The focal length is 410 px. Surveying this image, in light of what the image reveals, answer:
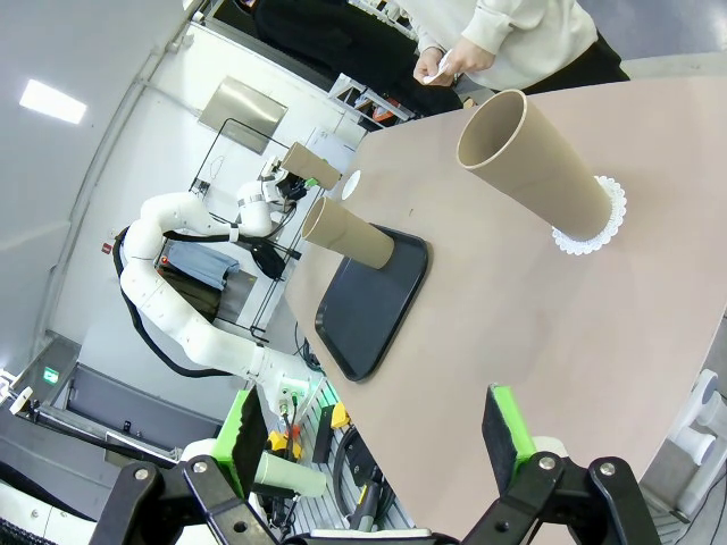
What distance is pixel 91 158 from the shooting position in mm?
3338

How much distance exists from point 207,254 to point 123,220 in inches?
40.93

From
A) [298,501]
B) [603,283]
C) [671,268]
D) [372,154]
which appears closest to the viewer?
[671,268]

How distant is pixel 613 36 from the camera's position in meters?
1.60

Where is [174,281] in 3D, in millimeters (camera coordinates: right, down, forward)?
(-2022, -42, 4050)

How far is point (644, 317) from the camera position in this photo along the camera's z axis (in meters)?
0.30

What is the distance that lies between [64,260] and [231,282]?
194.4 centimetres

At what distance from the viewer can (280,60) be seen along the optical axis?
413.9cm

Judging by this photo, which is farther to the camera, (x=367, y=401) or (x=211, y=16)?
(x=211, y=16)

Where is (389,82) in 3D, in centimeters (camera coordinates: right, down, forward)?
(14.8, -125.5, 233.9)

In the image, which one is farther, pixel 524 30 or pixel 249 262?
pixel 249 262

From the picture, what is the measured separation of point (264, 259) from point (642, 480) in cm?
447.6

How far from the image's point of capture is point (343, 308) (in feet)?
2.77

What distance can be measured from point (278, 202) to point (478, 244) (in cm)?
84.4

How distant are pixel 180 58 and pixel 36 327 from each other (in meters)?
3.38

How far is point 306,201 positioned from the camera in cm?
453.6

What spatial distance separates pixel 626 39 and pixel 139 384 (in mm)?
5334

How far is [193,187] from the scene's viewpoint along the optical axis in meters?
4.08

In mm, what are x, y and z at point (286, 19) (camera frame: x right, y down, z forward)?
(-457, -1548, 2028)

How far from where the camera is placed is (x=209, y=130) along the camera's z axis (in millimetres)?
4035

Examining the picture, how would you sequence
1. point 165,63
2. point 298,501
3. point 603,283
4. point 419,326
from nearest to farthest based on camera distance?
1. point 603,283
2. point 419,326
3. point 298,501
4. point 165,63

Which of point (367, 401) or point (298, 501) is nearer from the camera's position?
point (367, 401)

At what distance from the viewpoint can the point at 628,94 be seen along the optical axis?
0.39m
